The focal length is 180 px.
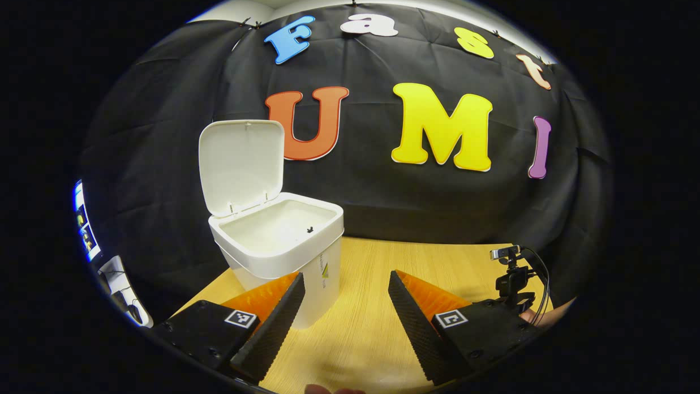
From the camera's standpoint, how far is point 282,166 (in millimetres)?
379

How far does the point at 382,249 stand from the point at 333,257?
0.363 m

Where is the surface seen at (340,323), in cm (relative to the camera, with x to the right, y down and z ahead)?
(-2.3, 31.9, 31.1)

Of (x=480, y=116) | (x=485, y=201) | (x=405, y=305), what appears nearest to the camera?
(x=405, y=305)

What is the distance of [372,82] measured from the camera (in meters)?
0.470

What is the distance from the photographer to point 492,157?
447mm

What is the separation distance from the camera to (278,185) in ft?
1.273

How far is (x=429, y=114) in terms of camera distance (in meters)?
0.463

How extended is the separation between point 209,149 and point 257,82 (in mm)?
541

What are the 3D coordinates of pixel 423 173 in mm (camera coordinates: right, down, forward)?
(229, -85, 529)

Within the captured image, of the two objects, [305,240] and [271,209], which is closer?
[305,240]

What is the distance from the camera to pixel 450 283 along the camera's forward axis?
1.358ft

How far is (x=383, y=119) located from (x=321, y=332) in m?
0.659

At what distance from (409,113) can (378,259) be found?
21.41 inches

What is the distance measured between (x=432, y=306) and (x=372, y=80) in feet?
2.078

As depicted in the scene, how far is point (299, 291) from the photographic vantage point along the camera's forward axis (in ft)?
0.392

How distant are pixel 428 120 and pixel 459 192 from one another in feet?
0.927

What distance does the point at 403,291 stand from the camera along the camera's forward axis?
0.336 ft

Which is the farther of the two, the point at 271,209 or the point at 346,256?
the point at 346,256

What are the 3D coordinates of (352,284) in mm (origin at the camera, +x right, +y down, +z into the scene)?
(6, 279, 456)

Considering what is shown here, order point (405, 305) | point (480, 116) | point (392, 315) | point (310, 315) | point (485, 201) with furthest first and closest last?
1. point (485, 201)
2. point (480, 116)
3. point (392, 315)
4. point (310, 315)
5. point (405, 305)

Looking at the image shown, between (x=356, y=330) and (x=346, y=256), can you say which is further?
(x=346, y=256)

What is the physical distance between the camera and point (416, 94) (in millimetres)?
452
